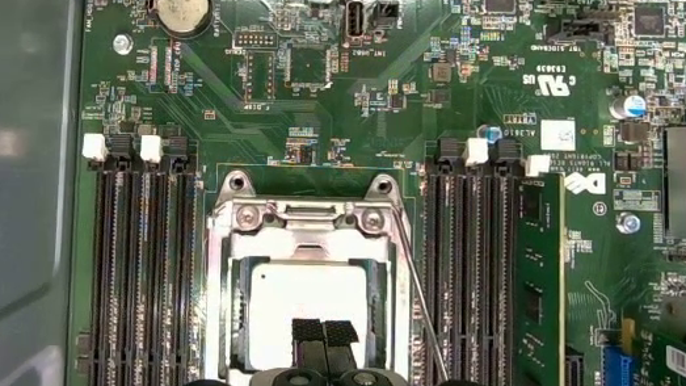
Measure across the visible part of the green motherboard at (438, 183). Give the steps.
Physical span ≈ 22.4 cm
Edge pixels: (78, 182), (664, 184)
Span in the image = √((664 - 78)² + (184 - 182)²) = 586 px
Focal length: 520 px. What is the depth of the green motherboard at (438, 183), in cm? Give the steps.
Depth = focal length × physical span / span in the image = 520 × 22.4 / 586 = 19.9 cm
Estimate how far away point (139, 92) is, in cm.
20.2
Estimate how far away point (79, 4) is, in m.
0.20
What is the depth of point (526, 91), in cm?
19.9
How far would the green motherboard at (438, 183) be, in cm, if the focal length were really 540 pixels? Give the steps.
Depth = focal length × physical span / span in the image = 540 × 22.4 / 586 = 20.6 cm
